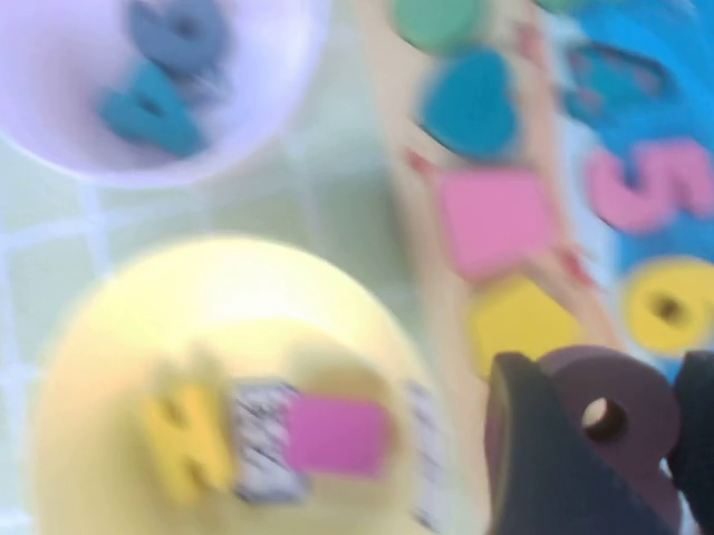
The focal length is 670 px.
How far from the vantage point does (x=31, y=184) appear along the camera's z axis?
0.26 metres

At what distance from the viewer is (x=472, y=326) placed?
0.23m

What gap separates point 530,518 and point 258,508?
0.18 metres

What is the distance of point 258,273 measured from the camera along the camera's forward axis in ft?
0.74

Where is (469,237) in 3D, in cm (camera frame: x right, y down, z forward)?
(4.2, -1.3, 23.5)

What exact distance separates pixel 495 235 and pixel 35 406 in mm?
159

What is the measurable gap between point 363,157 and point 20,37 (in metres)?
0.13

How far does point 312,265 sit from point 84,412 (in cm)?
9.0

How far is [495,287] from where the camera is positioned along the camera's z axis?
9.11 inches

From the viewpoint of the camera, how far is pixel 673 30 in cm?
24.5

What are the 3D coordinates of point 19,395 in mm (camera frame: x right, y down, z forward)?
(-118, 43, 245)

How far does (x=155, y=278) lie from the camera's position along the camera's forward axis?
22.1 cm

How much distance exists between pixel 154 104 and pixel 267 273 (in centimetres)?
7.8

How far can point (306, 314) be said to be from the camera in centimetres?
23.4

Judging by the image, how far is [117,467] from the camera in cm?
22.8

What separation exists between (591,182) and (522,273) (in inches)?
1.58

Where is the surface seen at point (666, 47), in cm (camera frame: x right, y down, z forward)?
(11.4, -8.2, 24.4)

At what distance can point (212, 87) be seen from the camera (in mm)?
254
